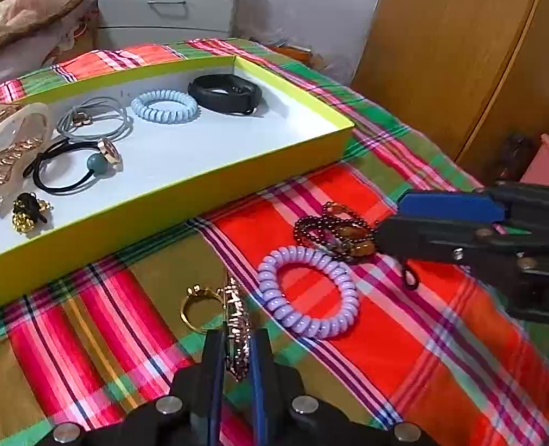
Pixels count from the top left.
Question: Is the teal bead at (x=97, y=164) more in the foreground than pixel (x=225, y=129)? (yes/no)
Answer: Yes.

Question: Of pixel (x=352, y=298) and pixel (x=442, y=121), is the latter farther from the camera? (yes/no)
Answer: Yes.

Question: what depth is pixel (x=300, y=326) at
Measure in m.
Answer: 0.142 m.

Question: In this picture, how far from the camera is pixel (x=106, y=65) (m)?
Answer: 0.289 m.

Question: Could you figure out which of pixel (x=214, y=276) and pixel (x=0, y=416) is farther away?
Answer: Pixel (x=214, y=276).

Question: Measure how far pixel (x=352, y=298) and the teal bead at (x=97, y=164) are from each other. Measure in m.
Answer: 0.163 m.

